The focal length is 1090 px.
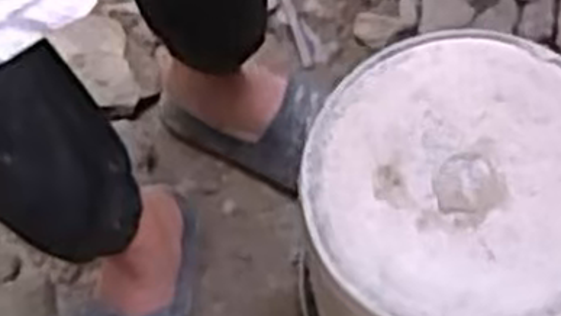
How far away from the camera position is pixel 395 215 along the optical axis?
82.7 centimetres

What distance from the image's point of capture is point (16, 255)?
1200 mm

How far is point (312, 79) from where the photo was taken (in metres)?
1.276

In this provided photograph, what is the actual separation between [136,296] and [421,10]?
0.486 meters

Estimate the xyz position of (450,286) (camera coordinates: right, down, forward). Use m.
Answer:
(0.126, 0.095, 0.802)

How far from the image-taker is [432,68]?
0.864 metres

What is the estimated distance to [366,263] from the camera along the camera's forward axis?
2.666 ft

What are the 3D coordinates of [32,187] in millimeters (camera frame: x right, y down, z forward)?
(-203, 24, 902)

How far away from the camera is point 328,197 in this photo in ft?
2.735

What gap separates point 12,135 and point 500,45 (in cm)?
38.6

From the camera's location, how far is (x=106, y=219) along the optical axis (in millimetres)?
958

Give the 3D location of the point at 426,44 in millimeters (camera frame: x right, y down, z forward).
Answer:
(118, -92, 877)

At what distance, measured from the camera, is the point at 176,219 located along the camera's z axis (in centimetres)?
115.4

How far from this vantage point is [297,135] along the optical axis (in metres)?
1.187

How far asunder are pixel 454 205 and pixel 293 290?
0.359 m

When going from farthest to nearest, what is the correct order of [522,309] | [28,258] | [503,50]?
[28,258] → [503,50] → [522,309]

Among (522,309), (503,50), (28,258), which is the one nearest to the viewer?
(522,309)

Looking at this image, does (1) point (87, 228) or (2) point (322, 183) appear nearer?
(2) point (322, 183)

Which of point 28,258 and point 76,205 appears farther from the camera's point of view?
point 28,258

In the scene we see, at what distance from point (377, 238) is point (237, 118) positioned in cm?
37.0

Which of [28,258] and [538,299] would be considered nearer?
[538,299]

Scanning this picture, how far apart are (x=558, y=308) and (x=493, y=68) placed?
0.198 m

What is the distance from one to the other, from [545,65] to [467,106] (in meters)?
0.070
